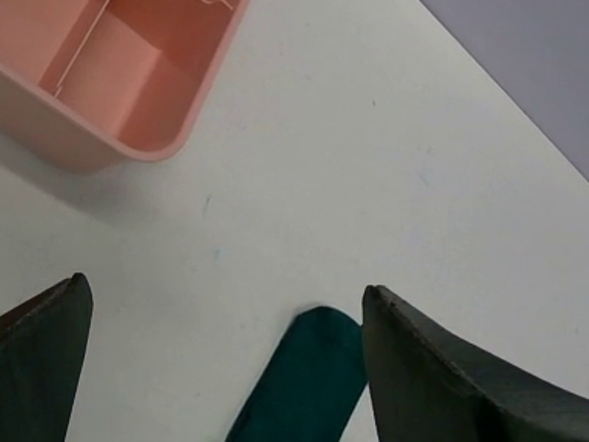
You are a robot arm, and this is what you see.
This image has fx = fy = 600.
Which lies at a shorter distance from the camera: the spot at pixel (x=362, y=0) or the spot at pixel (x=119, y=110)? -> the spot at pixel (x=119, y=110)
Measure the spot at pixel (x=499, y=136) to the spot at pixel (x=126, y=122), straight line. -> 0.446 m
How far is the spot at pixel (x=406, y=171) from me, looking through this camera? -> 0.554 m
What's the depth of the spot at pixel (x=409, y=353) in this frame? -> 0.109 m
What's the 3D distance the spot at pixel (x=406, y=171) to the spot at pixel (x=119, y=110)? -> 0.281 m
How far apart, point to point, are the spot at pixel (x=409, y=353) and the spot at pixel (x=362, y=0)? -> 0.493 m
So which is further, the spot at pixel (x=188, y=407) or the spot at pixel (x=499, y=136)? -> the spot at pixel (x=499, y=136)
